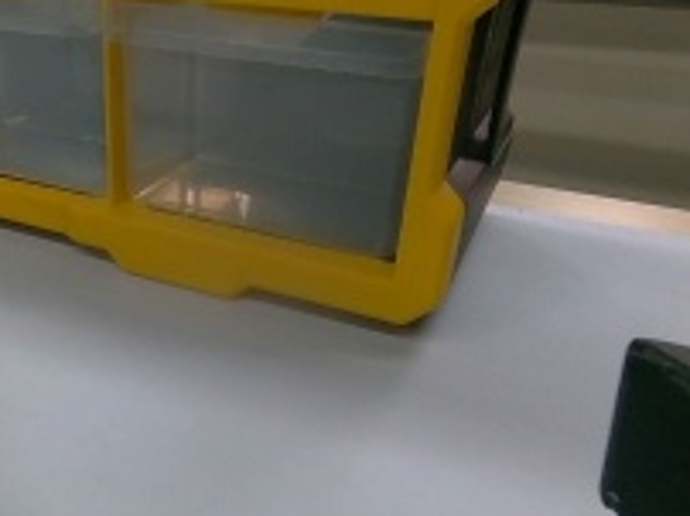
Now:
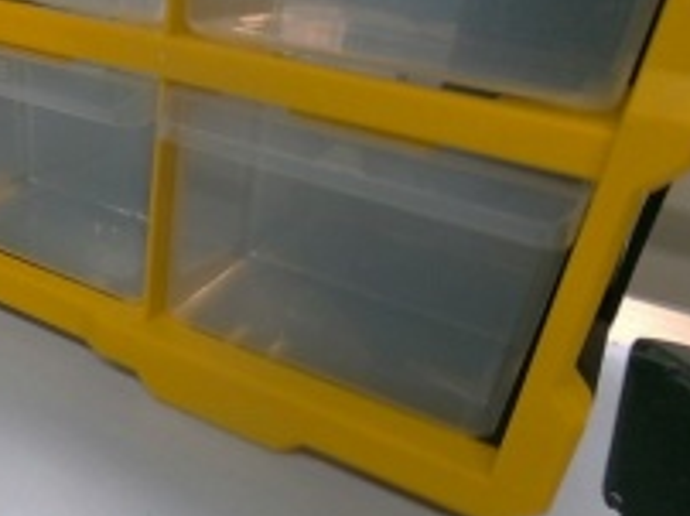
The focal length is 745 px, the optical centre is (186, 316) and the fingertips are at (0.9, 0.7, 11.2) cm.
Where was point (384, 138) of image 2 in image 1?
[278, 15]
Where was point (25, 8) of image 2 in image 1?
out of view
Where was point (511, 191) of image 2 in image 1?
[374, 40]
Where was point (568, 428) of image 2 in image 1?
[444, 227]
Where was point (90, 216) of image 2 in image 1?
[61, 144]
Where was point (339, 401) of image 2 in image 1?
[274, 245]
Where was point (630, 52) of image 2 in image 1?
out of view
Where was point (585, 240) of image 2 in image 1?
[431, 66]
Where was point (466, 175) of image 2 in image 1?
[342, 34]
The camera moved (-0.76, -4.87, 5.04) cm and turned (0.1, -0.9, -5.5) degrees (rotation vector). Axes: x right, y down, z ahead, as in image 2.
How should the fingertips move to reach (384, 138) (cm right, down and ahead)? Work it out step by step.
Match in image 1: (278, 15)
Lens distortion: small
Without the rotation = (278, 15) rotated by (-0.1, 0.9, 5.5) degrees = (318, 27)
Disparity in y = 27 - 138 = -111 px
Pixels from centre = 27 - 316 = -289 px
Depth = (focal length × move down - pixels from centre × move ahead) / disparity = (745 × (-4.87) - (-289) × 5.04) / (-111) = (-3628.15 - (-1456.56)) / (-111) = -2171.59 / (-111) = 19.6 cm
Right of the camera = (x - centre x) × depth / focal length = (384 - 186) × 19.6 / 745 = 5.2 cm
Down from the camera = (y - centre y) × depth / focal length = (138 - 316) × 19.6 / 745 = -4.7 cm
Offset = (right, down, depth) - fingertips = (5.2, -4.7, 19.6) - (0.9, 0.7, 11.2) = (4.3, -5.4, 8.4) cm
If I closed now, would that point be between the fingertips? no
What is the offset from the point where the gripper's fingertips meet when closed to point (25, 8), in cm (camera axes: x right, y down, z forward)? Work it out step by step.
Match in image 1: out of view, so can't triangulate
Depth by eye ≈ 23.6 cm
Right of the camera = (x - centre x) × depth / focal length = (25 - 186) × 23.6 / 745 = -5.1 cm
Down from the camera = (y - centre y) × depth / focal length = (8 - 316) × 23.6 / 745 = -9.8 cm
Offset = (right, down, depth) - fingertips = (-5.1, -9.8, 23.6) - (0.9, 0.7, 11.2) = (-6.0, -10.5, 12.4) cm
If I closed now, would that point be between the fingertips? no
